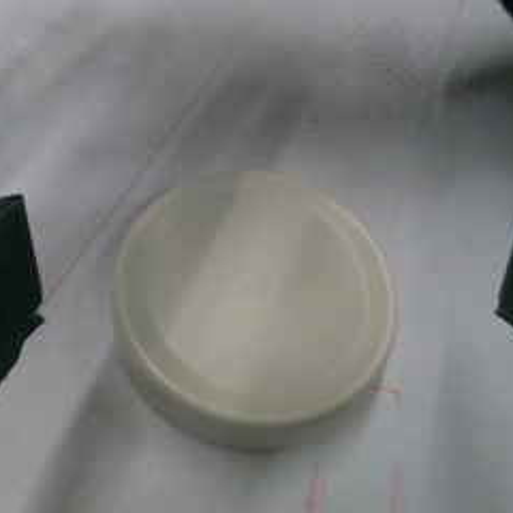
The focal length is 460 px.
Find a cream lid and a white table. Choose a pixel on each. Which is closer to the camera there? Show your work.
Cream lid: at (253, 306), depth ≈ 12.7 cm
White table: at (471, 129), depth ≈ 20.9 cm
Compare the depths: 12.7 < 20.9
Closer to the camera: cream lid
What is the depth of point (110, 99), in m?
0.186
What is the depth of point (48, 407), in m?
0.124
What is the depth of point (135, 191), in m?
0.164
